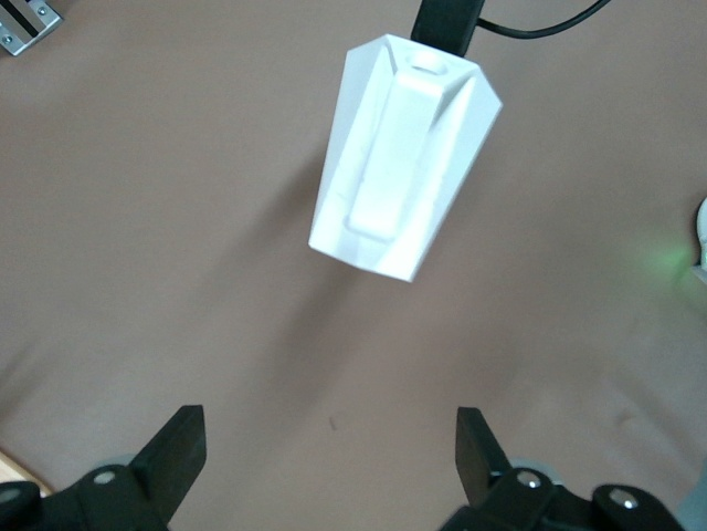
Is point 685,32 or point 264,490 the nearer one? Point 264,490.
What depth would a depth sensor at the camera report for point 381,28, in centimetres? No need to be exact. 65 cm.
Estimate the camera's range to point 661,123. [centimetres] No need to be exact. 72 cm.
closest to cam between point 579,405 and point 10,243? Point 10,243.
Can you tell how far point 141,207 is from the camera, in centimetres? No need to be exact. 58 cm.
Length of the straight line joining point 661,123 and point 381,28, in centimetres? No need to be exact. 50 cm.
